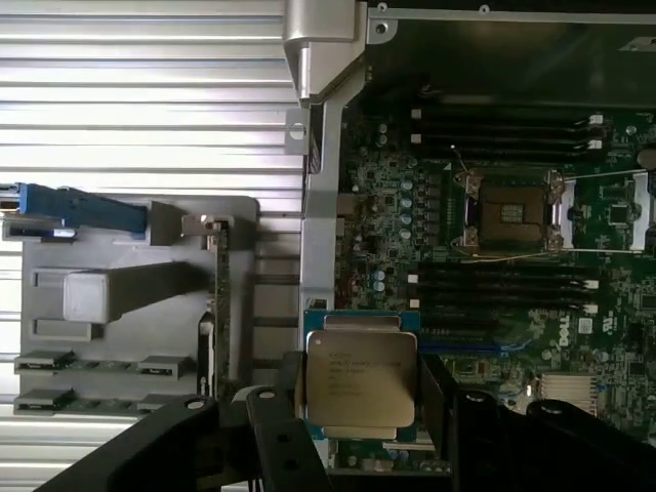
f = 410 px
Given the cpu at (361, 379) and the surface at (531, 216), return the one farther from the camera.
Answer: the surface at (531, 216)
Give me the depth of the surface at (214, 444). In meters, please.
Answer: 0.094 meters
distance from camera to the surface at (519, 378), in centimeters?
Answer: 35.1 centimeters
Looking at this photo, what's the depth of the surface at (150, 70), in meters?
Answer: 0.373 meters
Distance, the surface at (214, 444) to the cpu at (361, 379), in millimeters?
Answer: 59 millimeters
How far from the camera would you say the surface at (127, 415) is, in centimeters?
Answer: 35.3 centimeters
